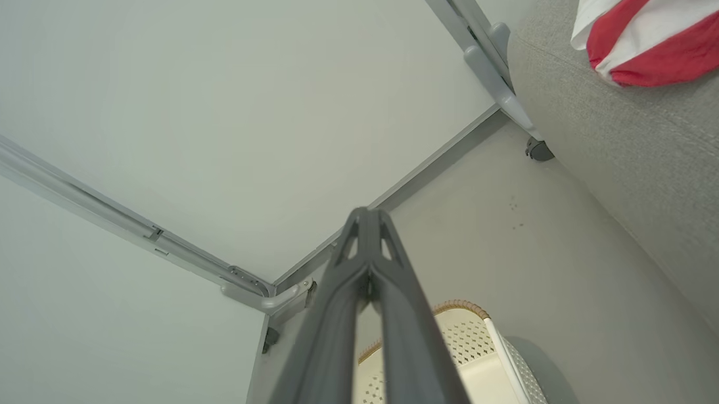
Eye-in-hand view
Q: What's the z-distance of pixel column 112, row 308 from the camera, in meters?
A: Around 0.729m.
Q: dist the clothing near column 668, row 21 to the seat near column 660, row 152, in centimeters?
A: Around 8.6cm.
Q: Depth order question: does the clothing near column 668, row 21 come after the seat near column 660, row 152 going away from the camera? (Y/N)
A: N.
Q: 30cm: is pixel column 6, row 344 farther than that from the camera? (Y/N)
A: Y.
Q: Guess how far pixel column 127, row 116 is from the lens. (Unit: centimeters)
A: Around 76.6cm.
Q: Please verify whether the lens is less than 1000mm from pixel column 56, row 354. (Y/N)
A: Y.
